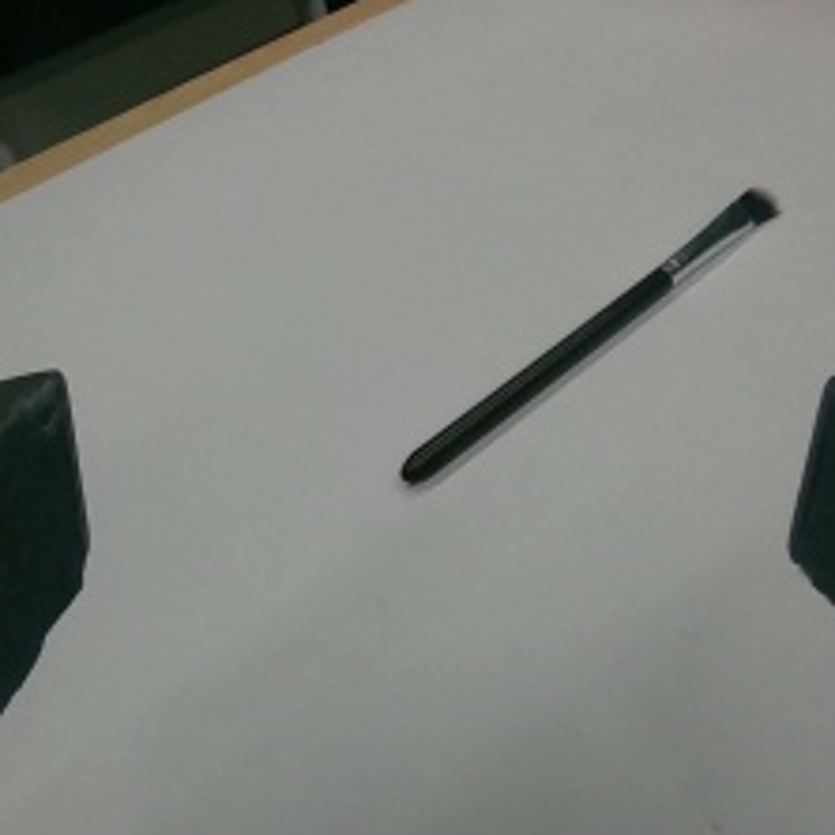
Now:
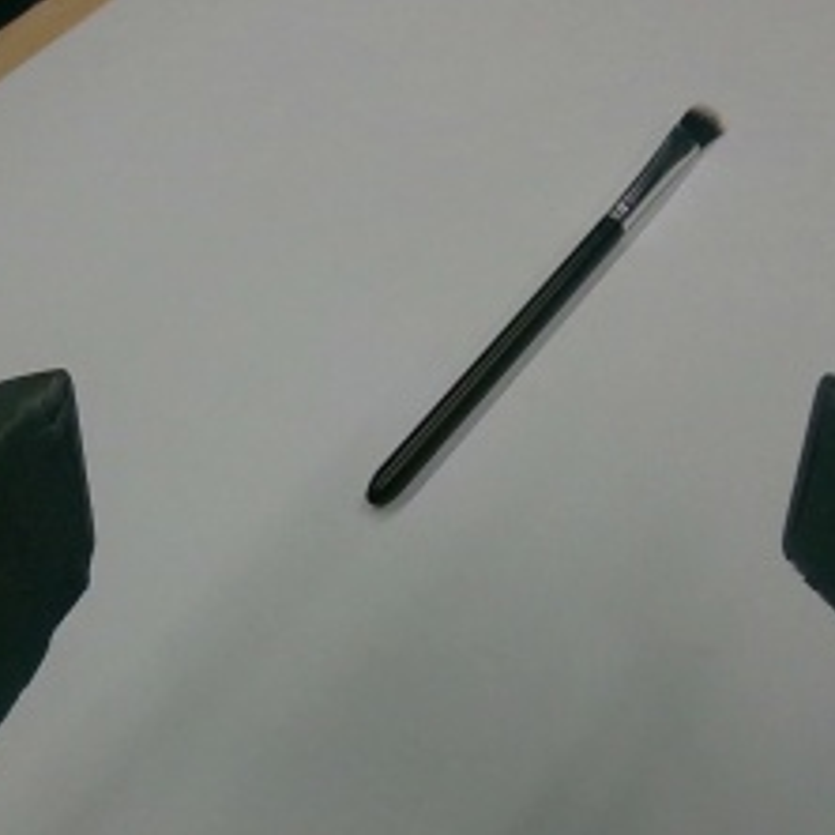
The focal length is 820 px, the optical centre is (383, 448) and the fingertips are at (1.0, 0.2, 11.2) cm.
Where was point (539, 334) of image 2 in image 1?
[583, 359]
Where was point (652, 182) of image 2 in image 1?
[706, 246]
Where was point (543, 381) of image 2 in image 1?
[579, 397]
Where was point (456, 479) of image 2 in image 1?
[485, 469]
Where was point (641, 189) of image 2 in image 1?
[694, 250]
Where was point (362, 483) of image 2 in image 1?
[397, 463]
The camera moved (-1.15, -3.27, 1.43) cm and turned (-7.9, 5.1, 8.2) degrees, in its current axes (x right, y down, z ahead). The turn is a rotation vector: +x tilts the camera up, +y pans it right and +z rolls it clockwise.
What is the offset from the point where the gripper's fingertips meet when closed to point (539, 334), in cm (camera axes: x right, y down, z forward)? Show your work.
Match in image 1: (583, 359)
Lens distortion: small
Corrected for the turn = (583, 359) rotated by (7.9, -5.1, -8.2) degrees = (489, 222)
Parallax in y = 222 − 334 = -112 px
Pixels from centre = 222 − 448 = -226 px
Depth = (focal length × move down − pixels from centre × move ahead) / parallax = (820 × (-3.27) − (-226) × 1.43) / (-112) = (-2681.4 − (-323.18)) / (-112) = -2358.22 / (-112) = 21.1 cm
Right of the camera = (x − centre x) × depth / focal length = (539 − 383) × 21.1 / 820 = 4.0 cm
Down from the camera = (y − centre y) × depth / focal length = (334 − 448) × 21.1 / 820 = -2.9 cm
Offset = (right, down, depth) − fingertips = (4.0, -2.9, 21.1) − (1.0, 0.2, 11.2) = (3.0, -3.1, 9.9) cm
Is that point where the fingertips would close? no
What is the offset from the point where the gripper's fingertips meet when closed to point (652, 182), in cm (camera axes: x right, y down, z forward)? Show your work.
Match in image 1: (706, 246)
Lens distortion: small
Corrected for the turn = (706, 246) rotated by (7.9, -5.1, -8.2) degrees = (597, 89)
Parallax in y = 89 − 182 = -93 px
Pixels from centre = 89 − 448 = -359 px
Depth = (focal length × move down − pixels from centre × move ahead) / parallax = (820 × (-3.27) − (-359) × 1.43) / (-93) = (-2681.4 − (-513.37)) / (-93) = -2168.03 / (-93) = 23.3 cm
Right of the camera = (x − centre x) × depth / focal length = (652 − 383) × 23.3 / 820 = 7.6 cm
Down from the camera = (y − centre y) × depth / focal length = (182 − 448) × 23.3 / 820 = -7.6 cm
Offset = (right, down, depth) − fingertips = (7.6, -7.6, 23.3) − (1.0, 0.2, 11.2) = (6.6, -7.8, 12.1) cm
Is that point where the fingertips would close? no
